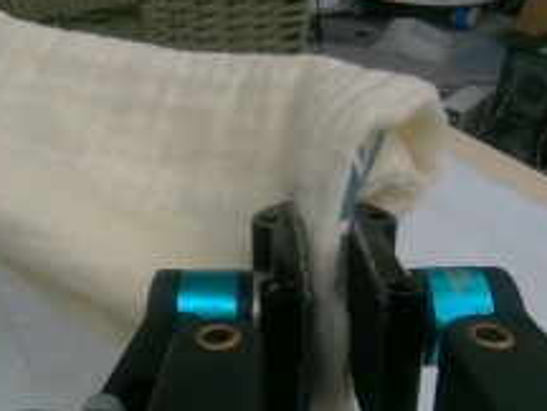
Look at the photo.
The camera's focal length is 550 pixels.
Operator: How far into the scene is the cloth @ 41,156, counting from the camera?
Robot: 16.0 cm.
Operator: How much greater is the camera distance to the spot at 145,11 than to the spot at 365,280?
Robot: 30.2 cm.
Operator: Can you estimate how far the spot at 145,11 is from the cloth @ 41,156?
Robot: 25.8 cm.
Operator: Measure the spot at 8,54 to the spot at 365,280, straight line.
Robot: 13.9 cm.
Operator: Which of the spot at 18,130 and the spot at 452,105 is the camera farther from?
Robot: The spot at 452,105.
